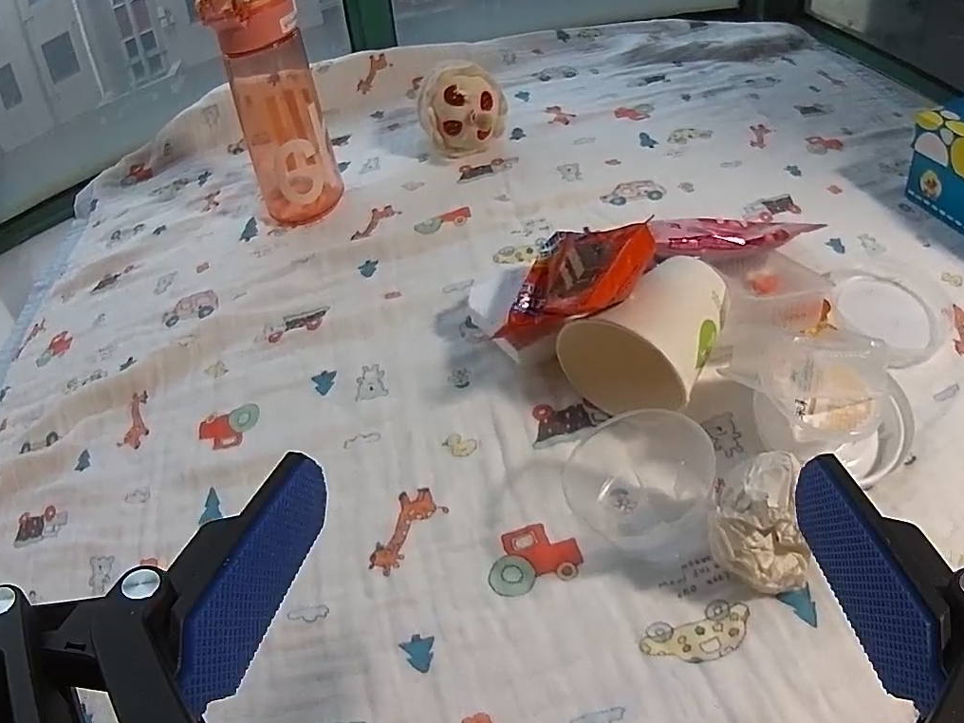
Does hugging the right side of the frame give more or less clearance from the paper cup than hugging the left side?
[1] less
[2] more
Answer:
[1]
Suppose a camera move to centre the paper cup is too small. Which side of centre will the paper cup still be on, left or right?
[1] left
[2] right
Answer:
[2]
